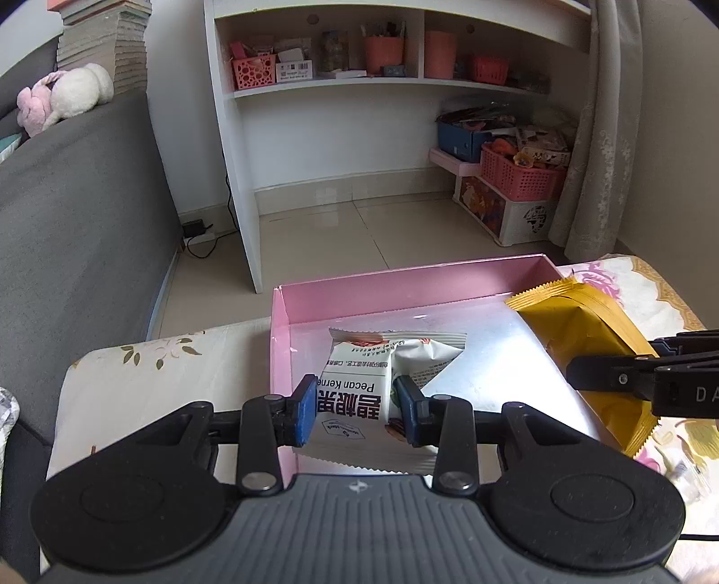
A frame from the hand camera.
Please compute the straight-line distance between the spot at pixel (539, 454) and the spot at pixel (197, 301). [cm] 83.5 cm
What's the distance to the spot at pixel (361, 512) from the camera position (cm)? 5.0 cm
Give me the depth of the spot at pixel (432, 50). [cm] 68.6 cm
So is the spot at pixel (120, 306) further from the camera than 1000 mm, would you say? nope
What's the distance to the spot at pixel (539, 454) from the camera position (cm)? 6.1 cm
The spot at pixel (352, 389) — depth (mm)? 137 mm
